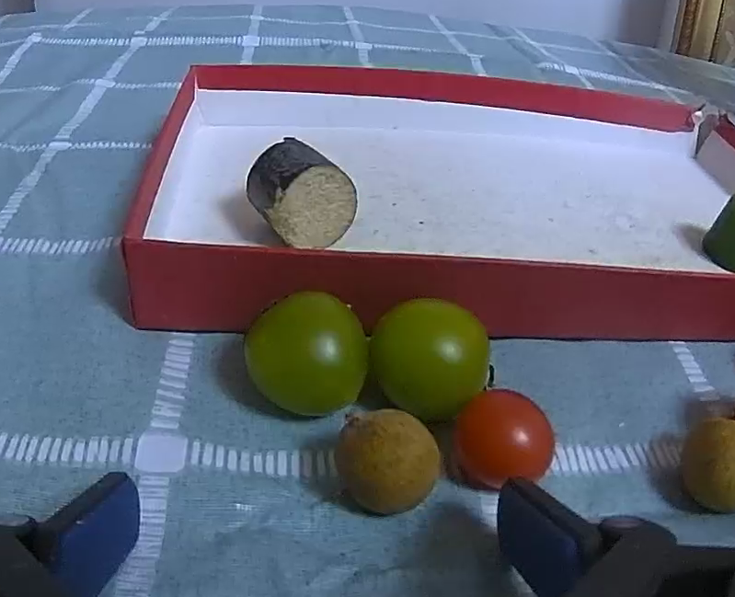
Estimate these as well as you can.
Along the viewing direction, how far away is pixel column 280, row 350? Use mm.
Roughly 178 mm.
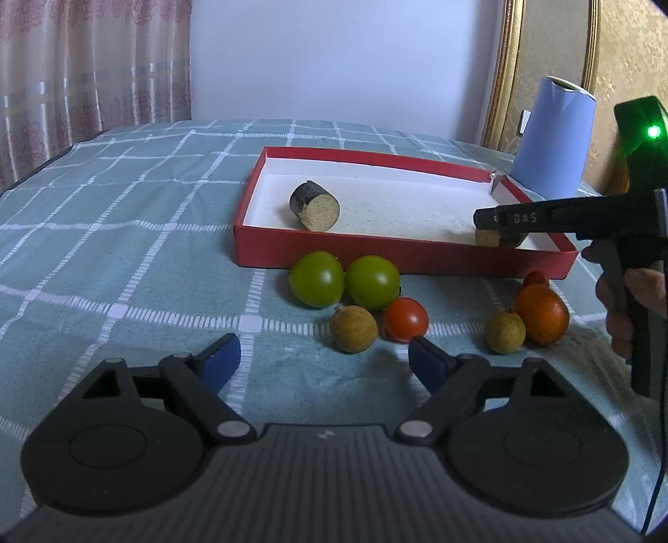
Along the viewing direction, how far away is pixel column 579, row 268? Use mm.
Roughly 269 mm.
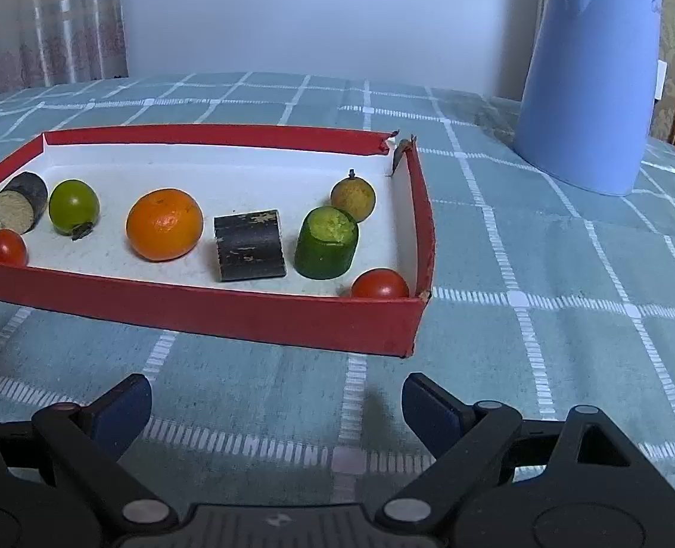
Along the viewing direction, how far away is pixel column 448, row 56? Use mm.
Roughly 951 mm.
